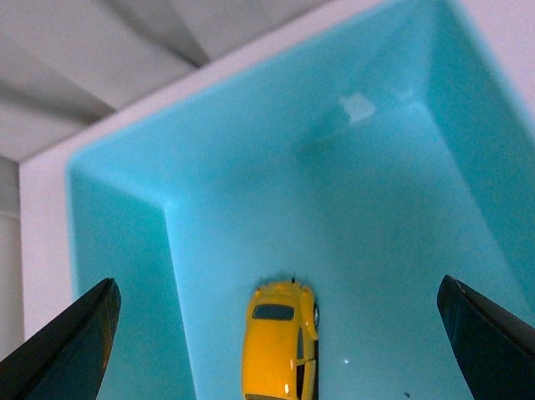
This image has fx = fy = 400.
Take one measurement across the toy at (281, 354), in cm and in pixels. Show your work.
Physical size ≈ 4.9 cm
Endpoints: (242, 354), (317, 354)
Size in the image = 317 - 242 = 75 px
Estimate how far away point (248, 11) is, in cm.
31.2
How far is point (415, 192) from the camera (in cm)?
26.7
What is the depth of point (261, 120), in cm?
26.3
